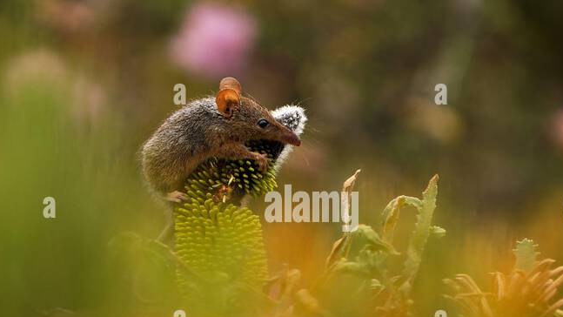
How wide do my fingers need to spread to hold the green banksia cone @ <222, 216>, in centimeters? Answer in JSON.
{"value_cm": 3.5}
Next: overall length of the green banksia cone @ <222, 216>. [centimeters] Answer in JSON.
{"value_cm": 8.3}
